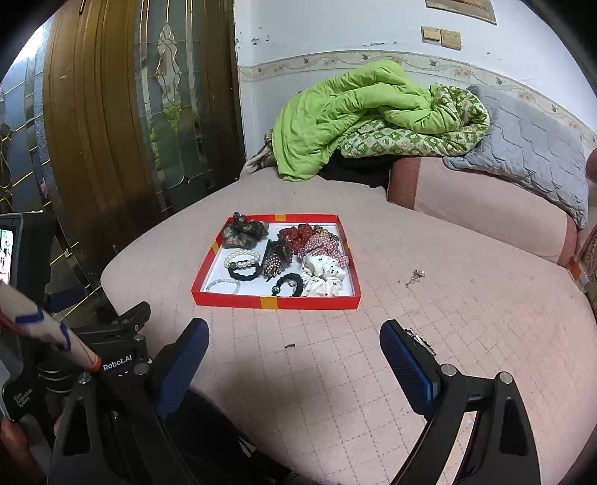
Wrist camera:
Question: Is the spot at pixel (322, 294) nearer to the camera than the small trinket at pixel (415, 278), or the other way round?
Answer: spot at pixel (322, 294)

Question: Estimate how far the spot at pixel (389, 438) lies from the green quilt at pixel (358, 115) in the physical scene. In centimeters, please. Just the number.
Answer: 88.1

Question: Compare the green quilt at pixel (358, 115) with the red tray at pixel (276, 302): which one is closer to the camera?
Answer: red tray

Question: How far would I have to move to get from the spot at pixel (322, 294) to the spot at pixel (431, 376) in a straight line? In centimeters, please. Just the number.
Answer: 27.2

